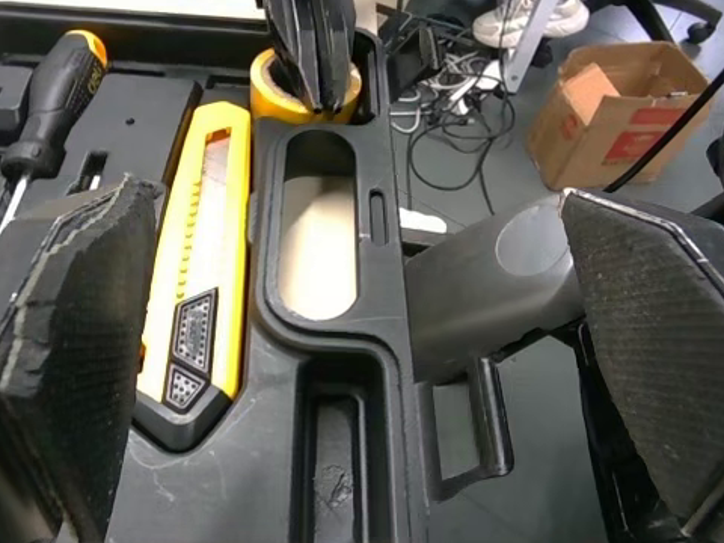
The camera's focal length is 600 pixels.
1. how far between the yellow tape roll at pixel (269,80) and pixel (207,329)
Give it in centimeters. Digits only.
10.5
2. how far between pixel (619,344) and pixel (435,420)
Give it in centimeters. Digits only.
10.7
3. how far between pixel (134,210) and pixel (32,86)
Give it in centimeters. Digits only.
18.0
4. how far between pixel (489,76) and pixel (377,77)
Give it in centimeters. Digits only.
124.2
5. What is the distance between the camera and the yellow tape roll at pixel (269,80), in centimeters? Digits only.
22.7
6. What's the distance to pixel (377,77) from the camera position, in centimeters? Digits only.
23.1
